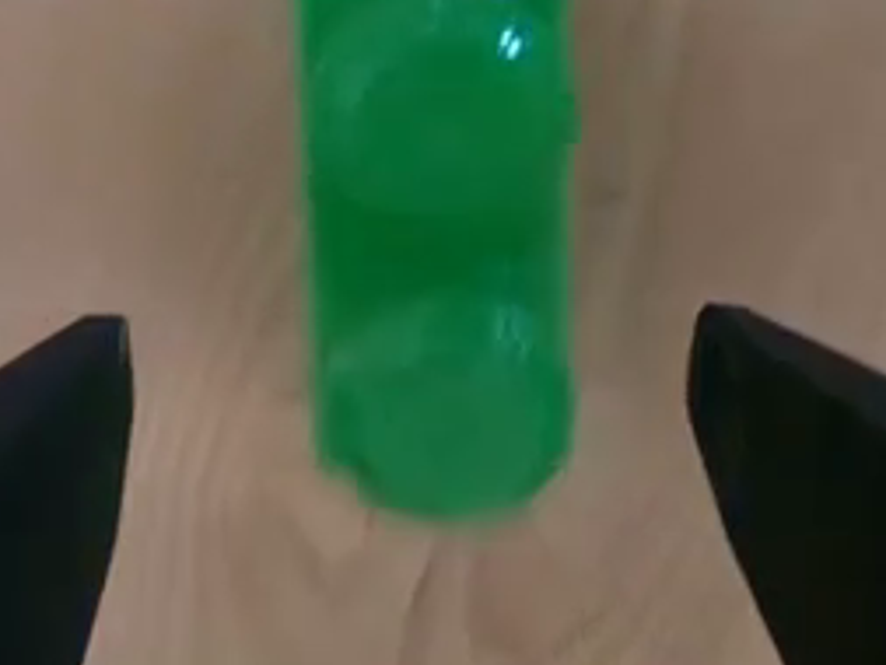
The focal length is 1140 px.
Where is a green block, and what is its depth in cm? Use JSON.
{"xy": [432, 232], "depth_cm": 12.4}
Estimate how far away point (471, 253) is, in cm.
12.5
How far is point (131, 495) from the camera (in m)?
0.166
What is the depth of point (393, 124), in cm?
11.9
